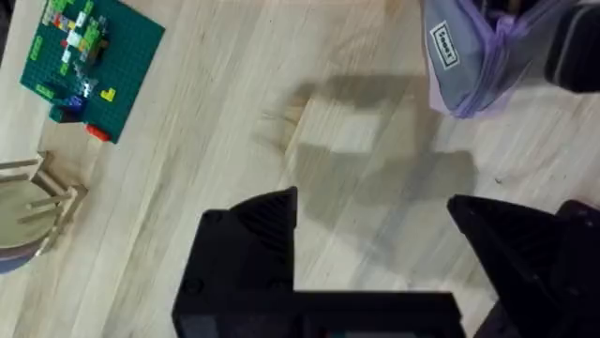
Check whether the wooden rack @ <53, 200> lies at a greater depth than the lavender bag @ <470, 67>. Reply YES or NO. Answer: YES
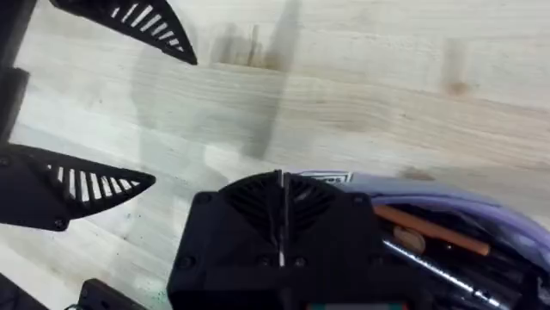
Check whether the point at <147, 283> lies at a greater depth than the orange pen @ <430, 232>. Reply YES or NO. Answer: YES
